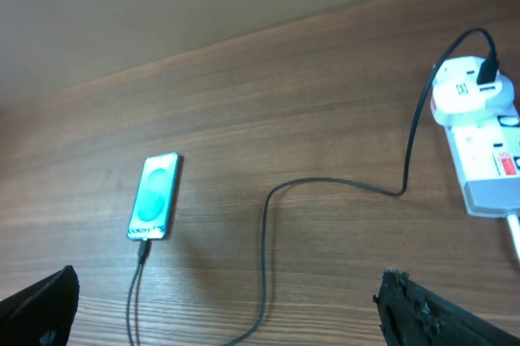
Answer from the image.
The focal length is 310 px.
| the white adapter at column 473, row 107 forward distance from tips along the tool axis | 25.7 centimeters |
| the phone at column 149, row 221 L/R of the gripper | Left |
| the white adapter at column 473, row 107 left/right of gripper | Right |
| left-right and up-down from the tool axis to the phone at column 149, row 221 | Left by 12.2 centimeters, then down by 19.3 centimeters |
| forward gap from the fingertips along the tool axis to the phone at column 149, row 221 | 32.6 centimeters |
